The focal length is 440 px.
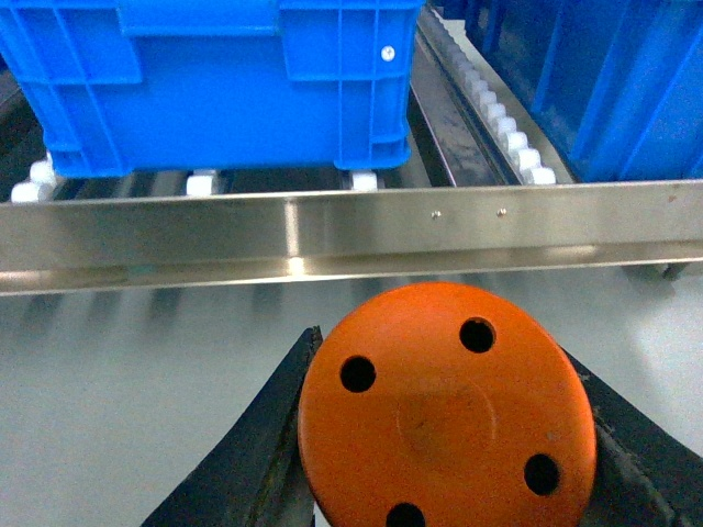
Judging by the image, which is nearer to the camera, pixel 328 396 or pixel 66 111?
pixel 328 396

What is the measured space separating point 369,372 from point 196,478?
3.0 centimetres

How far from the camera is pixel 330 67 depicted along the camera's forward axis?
0.34 meters

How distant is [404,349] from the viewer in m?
0.07

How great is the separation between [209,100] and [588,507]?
363 mm

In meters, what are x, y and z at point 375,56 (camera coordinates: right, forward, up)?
(0.013, 0.330, 0.164)

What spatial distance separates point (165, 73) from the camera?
330mm

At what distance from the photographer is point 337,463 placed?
67 millimetres

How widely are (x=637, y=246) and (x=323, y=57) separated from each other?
31.6 cm

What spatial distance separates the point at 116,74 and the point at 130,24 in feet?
0.15

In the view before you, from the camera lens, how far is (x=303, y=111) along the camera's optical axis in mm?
359

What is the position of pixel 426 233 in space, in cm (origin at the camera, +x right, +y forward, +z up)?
(5.7, 36.5, 3.3)

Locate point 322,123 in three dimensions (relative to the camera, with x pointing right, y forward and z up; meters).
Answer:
(-0.030, 0.368, 0.126)

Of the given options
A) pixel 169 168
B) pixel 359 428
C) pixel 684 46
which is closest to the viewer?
pixel 359 428

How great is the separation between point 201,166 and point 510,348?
37.2cm

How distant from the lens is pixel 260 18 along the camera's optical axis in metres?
0.30

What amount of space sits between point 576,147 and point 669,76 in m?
0.09

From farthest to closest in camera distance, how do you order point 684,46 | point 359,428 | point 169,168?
point 169,168, point 684,46, point 359,428

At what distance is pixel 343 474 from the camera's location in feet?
0.22

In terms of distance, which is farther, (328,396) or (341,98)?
(341,98)

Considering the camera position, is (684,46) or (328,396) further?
(684,46)

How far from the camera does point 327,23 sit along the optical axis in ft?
1.03

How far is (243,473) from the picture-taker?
0.06 m
